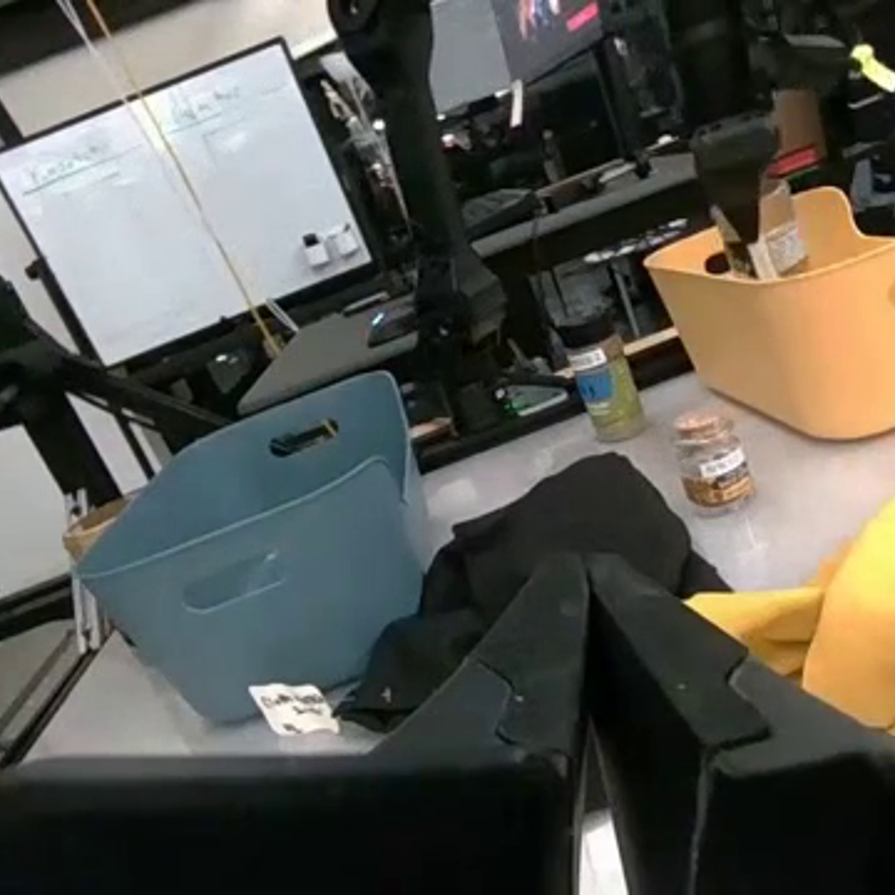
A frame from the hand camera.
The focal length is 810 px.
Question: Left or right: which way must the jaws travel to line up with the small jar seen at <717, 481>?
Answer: right

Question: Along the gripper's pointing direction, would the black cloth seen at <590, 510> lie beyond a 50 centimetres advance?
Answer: no

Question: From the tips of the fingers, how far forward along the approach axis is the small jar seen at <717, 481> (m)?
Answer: 0.363 metres

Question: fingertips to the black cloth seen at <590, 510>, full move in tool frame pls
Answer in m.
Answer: right by 0.031 metres, down by 0.138 metres, forward by 0.321 metres

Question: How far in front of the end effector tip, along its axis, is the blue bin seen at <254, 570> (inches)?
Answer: 12.5 inches

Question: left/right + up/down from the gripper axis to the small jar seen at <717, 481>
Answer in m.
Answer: right by 0.112 metres, down by 0.138 metres

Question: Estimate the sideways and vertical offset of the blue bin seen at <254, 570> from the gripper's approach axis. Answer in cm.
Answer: left by 16.3 centimetres, down by 17.5 centimetres

